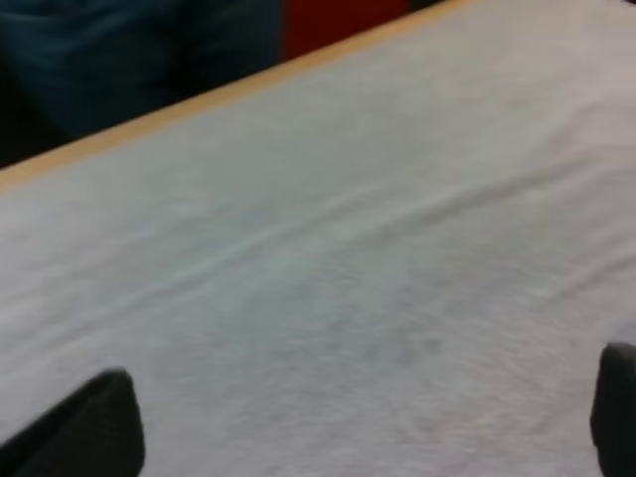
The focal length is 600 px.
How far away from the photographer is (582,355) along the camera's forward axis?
0.409 meters

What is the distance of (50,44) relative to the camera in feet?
2.088

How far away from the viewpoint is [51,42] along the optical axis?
0.636 m

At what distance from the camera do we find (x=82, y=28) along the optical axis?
0.628 m

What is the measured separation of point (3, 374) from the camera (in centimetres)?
43.0

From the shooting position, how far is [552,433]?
370 millimetres
